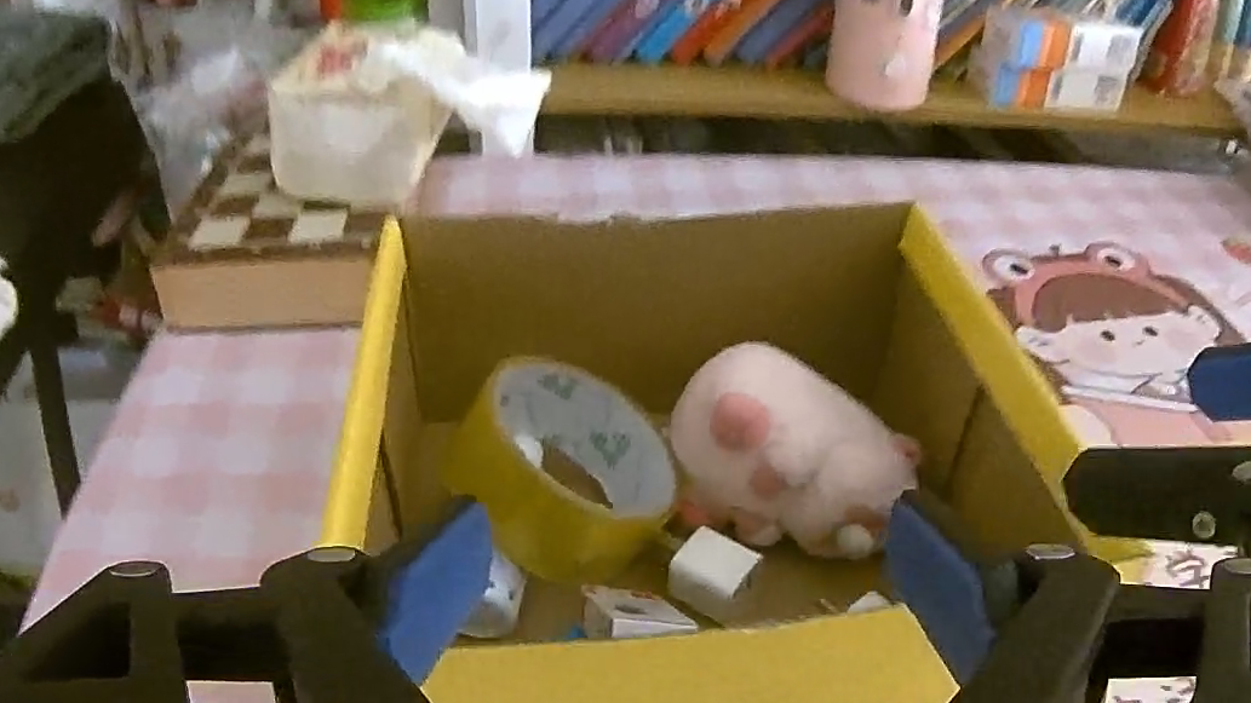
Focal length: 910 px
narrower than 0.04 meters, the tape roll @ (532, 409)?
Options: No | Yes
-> No
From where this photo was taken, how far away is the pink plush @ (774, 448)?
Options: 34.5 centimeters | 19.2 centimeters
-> 34.5 centimeters
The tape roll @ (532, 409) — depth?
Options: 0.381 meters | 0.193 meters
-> 0.381 meters
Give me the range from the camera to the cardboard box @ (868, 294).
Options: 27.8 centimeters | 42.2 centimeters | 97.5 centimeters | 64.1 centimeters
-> 42.2 centimeters
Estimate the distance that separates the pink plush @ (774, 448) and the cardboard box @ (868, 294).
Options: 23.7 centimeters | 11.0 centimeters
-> 11.0 centimeters
